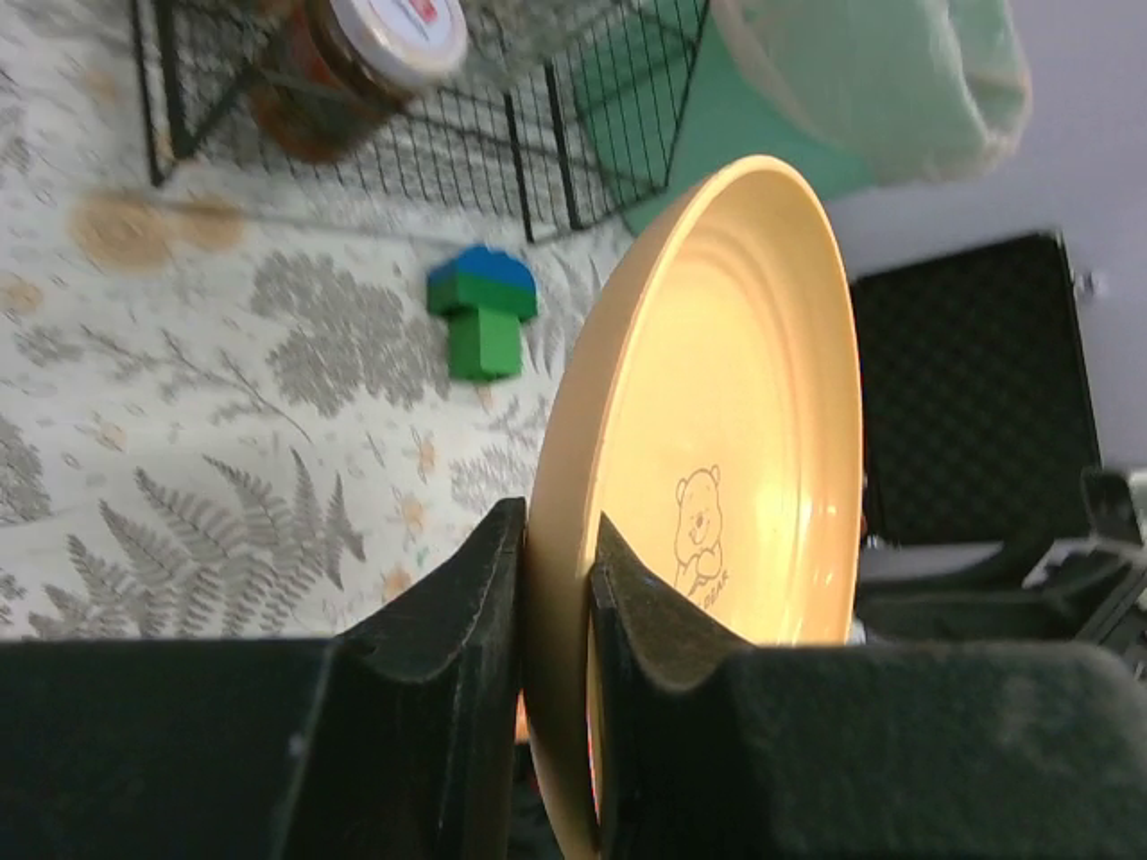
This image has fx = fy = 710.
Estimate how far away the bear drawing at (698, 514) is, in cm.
21.7
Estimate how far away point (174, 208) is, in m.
0.335
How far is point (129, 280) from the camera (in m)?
0.317
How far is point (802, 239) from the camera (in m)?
0.220
